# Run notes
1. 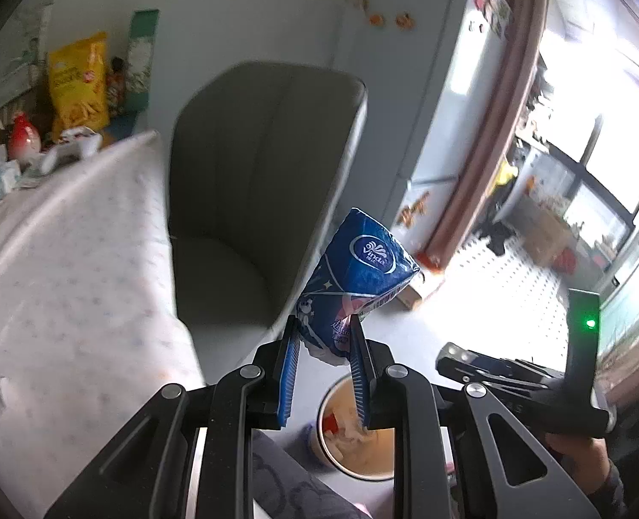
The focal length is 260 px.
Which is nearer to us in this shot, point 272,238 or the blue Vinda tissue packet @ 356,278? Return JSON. {"answer": "blue Vinda tissue packet @ 356,278"}
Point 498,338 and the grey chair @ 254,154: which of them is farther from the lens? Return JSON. {"answer": "point 498,338"}
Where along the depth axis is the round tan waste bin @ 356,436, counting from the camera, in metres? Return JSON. {"answer_m": 0.561}
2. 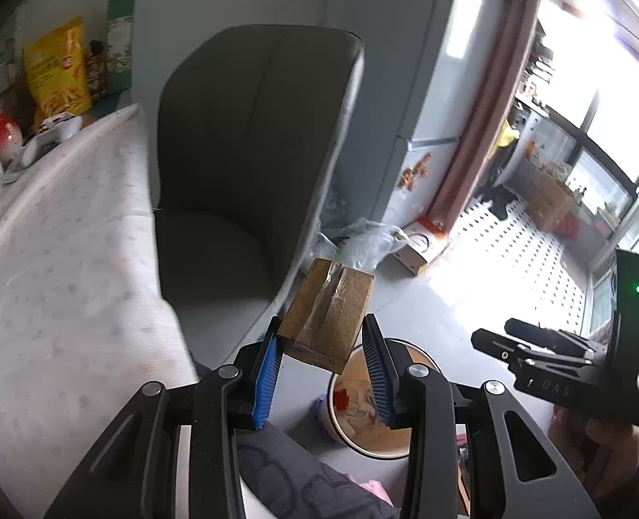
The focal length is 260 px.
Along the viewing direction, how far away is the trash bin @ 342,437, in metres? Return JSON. {"answer_m": 0.361}
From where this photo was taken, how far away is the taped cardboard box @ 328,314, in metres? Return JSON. {"answer_m": 0.117}
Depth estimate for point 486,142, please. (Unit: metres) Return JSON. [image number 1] {"answer_m": 0.875}
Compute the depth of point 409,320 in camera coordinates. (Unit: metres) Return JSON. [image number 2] {"answer_m": 0.996}
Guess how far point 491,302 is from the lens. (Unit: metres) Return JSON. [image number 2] {"answer_m": 1.110}
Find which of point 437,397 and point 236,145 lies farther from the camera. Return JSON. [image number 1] {"answer": "point 236,145"}
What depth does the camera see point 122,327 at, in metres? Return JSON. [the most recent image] {"answer_m": 0.124}
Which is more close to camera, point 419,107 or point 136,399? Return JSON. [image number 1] {"answer": "point 136,399"}
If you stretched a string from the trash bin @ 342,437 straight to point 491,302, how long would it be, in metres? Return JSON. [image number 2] {"answer_m": 1.122}
